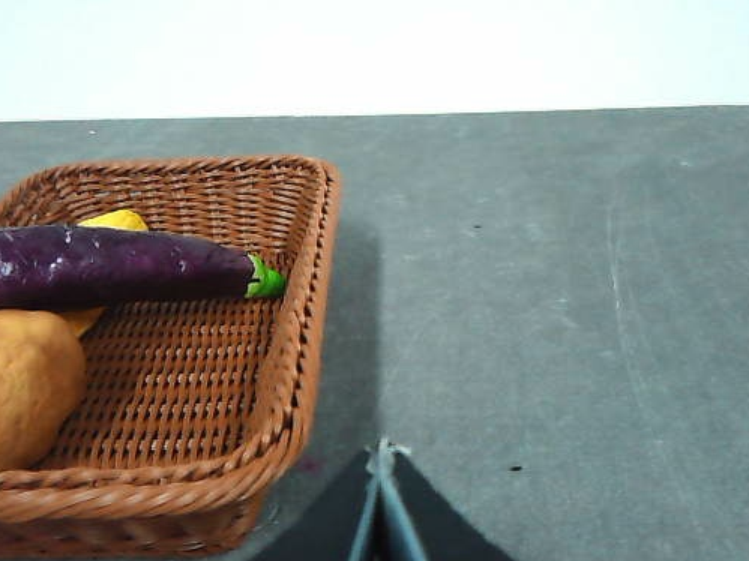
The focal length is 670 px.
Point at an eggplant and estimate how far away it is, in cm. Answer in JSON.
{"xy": [42, 266], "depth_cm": 28.8}
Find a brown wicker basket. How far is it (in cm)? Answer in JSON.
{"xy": [192, 417], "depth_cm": 30.6}
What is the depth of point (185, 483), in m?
0.203
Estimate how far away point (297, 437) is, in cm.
22.1
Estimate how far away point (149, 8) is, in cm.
65.1
